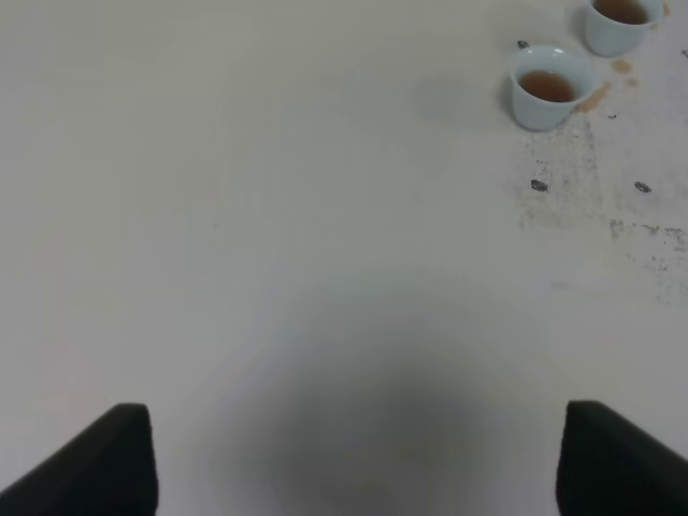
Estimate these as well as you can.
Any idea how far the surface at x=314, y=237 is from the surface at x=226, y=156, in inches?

My estimate is 3.5 inches.

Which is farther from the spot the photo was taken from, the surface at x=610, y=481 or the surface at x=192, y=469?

the surface at x=192, y=469

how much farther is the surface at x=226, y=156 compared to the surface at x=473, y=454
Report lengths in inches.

by 4.0 inches

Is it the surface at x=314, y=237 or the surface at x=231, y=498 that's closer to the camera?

The surface at x=231, y=498 is closer to the camera.

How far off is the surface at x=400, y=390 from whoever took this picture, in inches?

About 14.1 inches.

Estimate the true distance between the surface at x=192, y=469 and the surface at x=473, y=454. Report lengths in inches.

Looks like 5.7 inches.

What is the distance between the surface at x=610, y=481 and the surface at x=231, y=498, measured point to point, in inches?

The distance is about 10.0 inches.

